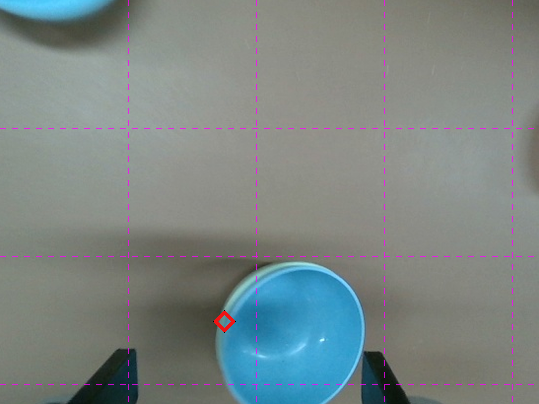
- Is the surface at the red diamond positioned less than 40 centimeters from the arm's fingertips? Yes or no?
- yes
